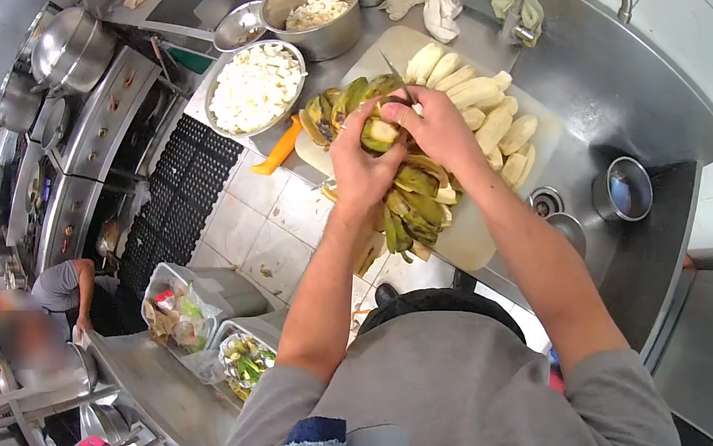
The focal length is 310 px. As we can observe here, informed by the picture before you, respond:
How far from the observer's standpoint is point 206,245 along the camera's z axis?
146.5 centimetres

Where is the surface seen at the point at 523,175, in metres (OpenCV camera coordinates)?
(0.262, -0.078, 0.431)

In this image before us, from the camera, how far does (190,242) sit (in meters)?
1.48

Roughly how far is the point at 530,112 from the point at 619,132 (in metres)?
0.39

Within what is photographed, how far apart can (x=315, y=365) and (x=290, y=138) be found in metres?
0.38

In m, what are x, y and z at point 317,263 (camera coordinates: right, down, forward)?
(-0.049, 0.050, 0.379)

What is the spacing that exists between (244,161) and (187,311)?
0.80 m

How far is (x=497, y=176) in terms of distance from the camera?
1.016 feet

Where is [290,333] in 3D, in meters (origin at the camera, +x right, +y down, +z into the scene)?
(-0.083, 0.137, 0.361)

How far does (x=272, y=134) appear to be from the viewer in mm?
566

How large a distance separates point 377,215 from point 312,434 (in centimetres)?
35.0

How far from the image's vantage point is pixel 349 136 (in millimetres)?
348

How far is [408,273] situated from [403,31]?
0.97 meters

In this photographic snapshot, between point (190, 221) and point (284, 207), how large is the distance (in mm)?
576

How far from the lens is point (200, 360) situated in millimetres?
894

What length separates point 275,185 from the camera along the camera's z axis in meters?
1.44

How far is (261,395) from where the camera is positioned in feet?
0.94

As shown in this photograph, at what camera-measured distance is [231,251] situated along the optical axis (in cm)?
143.8
